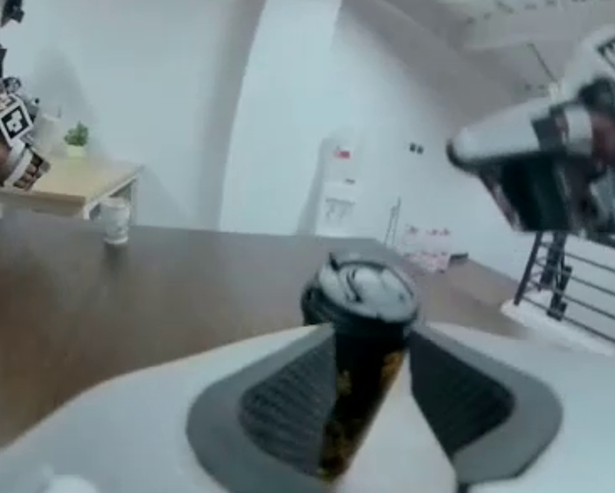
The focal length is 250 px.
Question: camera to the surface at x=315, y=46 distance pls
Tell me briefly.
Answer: From where the picture was taken, the surface at x=315, y=46 is about 1395 mm away.

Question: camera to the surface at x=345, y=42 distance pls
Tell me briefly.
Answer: From where the picture was taken, the surface at x=345, y=42 is about 1588 mm away.

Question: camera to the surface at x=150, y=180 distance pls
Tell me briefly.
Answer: From where the picture was taken, the surface at x=150, y=180 is about 1607 mm away.

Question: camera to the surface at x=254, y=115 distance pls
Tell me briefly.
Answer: From where the picture was taken, the surface at x=254, y=115 is about 1497 mm away.

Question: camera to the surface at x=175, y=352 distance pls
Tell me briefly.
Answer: From where the picture was taken, the surface at x=175, y=352 is about 325 mm away.

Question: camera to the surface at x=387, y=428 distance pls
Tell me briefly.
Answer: From where the picture was taken, the surface at x=387, y=428 is about 258 mm away.

